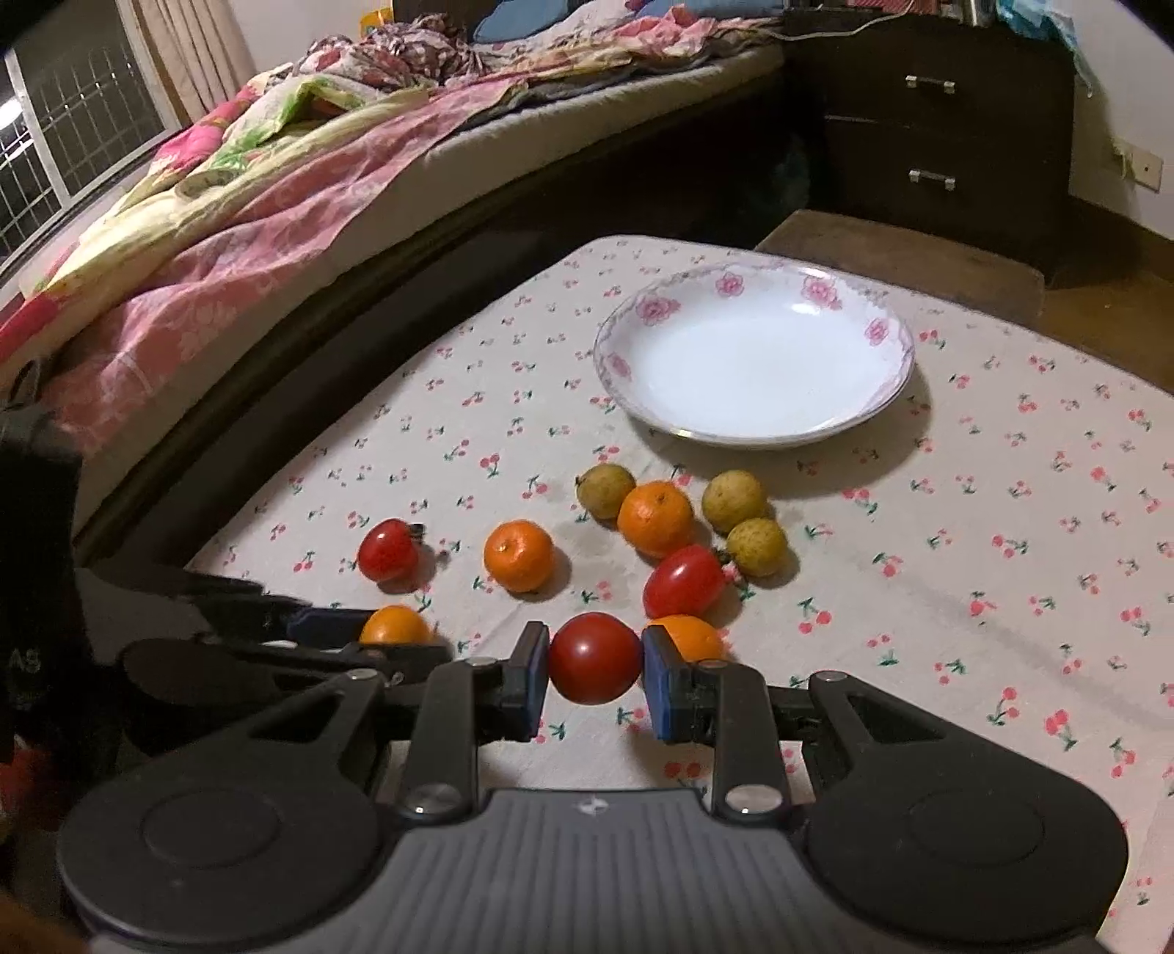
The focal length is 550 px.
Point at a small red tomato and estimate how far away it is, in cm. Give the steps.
Location: (389, 555)
Endpoints: (381, 582), (397, 519)
Apparent size = sqrt((397 - 381)^2 + (582 - 519)^2) = 65 px
Physical size: about 3.4 cm
Depth = focal length * physical size / apparent size = 550 * 3.4 / 65 = 28.8 cm
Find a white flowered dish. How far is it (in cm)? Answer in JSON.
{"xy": [772, 352], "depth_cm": 32.1}
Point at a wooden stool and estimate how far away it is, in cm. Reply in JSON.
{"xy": [988, 282], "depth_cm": 35.7}
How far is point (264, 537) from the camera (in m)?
0.327
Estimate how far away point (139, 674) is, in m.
0.107
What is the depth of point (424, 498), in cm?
31.5
